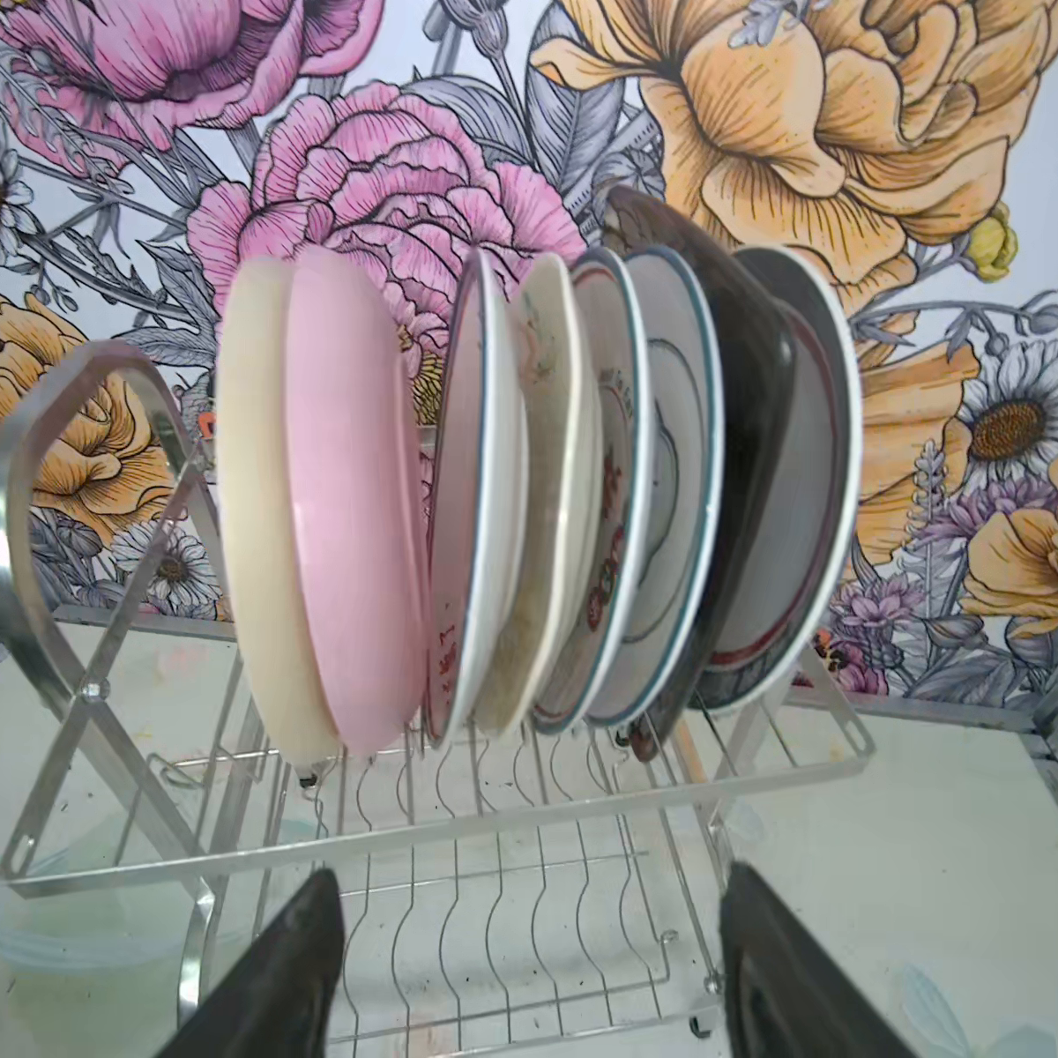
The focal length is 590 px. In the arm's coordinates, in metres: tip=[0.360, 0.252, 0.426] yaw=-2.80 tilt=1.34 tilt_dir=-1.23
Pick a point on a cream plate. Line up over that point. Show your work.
Cream plate: pixel (254, 495)
Where the gripper would land: below the image
Offset right in the image ≈ -0.077 m
Offset up in the image ≈ 0.102 m
Image right, in the arm's axes = (cos(yaw), sin(yaw)) = (cos(-2.80), sin(-2.80)) = (-0.942, -0.335)
Image up, in the arm's axes = (-sin(yaw), cos(yaw)) = (0.335, -0.942)
Move = offset right · image right + offset up · image up = -0.077 · (-0.942, -0.335) + 0.102 · (0.335, -0.942) = (0.107, -0.070) m
Target = tip + move = (0.360, 0.252) + (0.107, -0.070) = (0.467, 0.182) m
Length of the move = √(0.107² + (-0.070)²) = 0.128 m
Lined up to begin with (within 0.02 m)? 0.128 ≥ 0.02, so no
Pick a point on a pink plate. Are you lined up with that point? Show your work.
Pink plate: pixel (360, 495)
Where the gripper would land: below the image
Offset right in the image ≈ -0.049 m
Offset up in the image ≈ 0.108 m
Image right, in the arm's axes = (cos(yaw), sin(yaw)) = (cos(-2.80), sin(-2.80)) = (-0.942, -0.335)
Image up, in the arm's axes = (-sin(yaw), cos(yaw)) = (0.335, -0.942)
Move = offset right · image right + offset up · image up = -0.049 · (-0.942, -0.335) + 0.108 · (0.335, -0.942) = (0.082, -0.085) m
Target = tip + move = (0.360, 0.252) + (0.082, -0.085) = (0.442, 0.167) m
Length of the move = √(0.082² + (-0.085)²) = 0.118 m
Lined up (within 0.02 m)? 0.118 ≥ 0.02, so no
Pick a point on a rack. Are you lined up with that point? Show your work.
Rack: pixel (11, 513)
Where the gripper would land: below the image
Offset right in the image ≈ -0.177 m
Offset up in the image ≈ 0.129 m
Image right, in the arm's axes = (cos(yaw), sin(yaw)) = (cos(-2.80), sin(-2.80)) = (-0.942, -0.335)
Image up, in the arm's axes = (-sin(yaw), cos(yaw)) = (0.335, -0.942)
Move = offset right · image right + offset up · image up = -0.177 · (-0.942, -0.335) + 0.129 · (0.335, -0.942) = (0.210, -0.062) m
Target = tip + move = (0.360, 0.252) + (0.210, -0.062) = (0.570, 0.190) m
Length of the move = √(0.210² + (-0.062)²) = 0.219 m
Lined up (within 0.02 m)? 0.219 ≥ 0.02, so no
